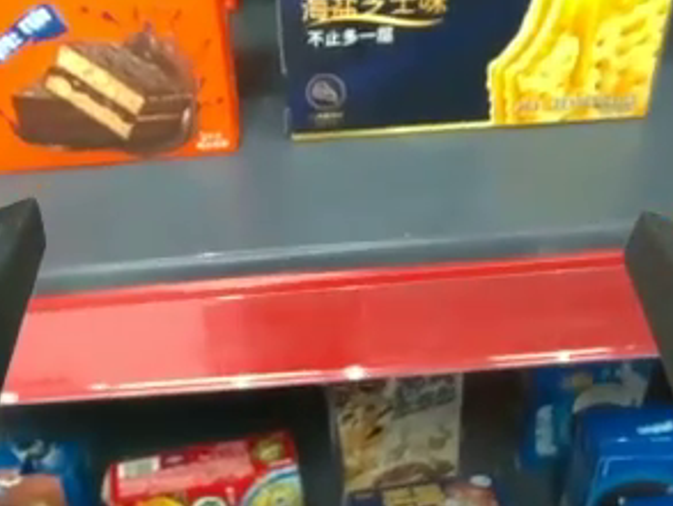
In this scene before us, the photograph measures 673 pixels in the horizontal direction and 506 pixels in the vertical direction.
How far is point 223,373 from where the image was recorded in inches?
11.01

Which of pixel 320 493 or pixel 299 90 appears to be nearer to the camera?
pixel 299 90

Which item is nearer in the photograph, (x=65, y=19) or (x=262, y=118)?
(x=65, y=19)

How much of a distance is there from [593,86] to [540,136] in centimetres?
3.1

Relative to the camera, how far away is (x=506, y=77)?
334 millimetres

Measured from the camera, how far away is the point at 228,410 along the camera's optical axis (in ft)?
2.124

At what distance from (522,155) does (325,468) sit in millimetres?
402

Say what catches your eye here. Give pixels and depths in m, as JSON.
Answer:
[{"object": "lower-tier packs", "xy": [207, 497], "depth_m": 0.587}, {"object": "orange cake box", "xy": [35, 60], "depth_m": 0.296}]

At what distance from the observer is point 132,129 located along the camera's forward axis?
1.052ft

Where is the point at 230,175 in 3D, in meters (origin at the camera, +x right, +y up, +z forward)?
(-0.046, 0.034, 0.323)

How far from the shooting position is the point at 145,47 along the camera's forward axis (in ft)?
0.974

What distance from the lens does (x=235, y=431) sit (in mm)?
630

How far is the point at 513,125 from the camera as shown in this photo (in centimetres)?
35.0

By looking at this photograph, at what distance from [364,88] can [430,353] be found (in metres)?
0.121

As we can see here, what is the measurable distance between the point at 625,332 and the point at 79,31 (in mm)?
240

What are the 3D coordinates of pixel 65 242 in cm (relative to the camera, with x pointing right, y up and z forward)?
(-10.7, 0.4, 28.8)

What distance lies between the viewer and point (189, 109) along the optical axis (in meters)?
0.318

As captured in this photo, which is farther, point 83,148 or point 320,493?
point 320,493
